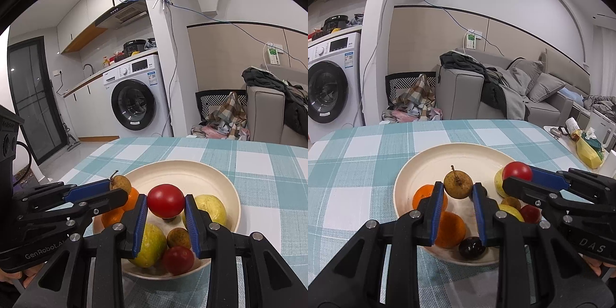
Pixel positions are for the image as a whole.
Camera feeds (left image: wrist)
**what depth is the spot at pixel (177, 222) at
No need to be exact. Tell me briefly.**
18 cm from the camera.

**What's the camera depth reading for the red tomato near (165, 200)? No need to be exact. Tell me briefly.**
It's about 11 cm away.

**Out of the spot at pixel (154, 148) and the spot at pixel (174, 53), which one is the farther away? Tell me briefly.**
The spot at pixel (174, 53) sits farther back.

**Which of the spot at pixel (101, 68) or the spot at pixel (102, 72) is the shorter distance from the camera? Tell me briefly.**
Looks like the spot at pixel (102, 72).

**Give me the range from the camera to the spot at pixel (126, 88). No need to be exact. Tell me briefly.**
127 cm, roughly.

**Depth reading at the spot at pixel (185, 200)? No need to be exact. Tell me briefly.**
11 cm from the camera.

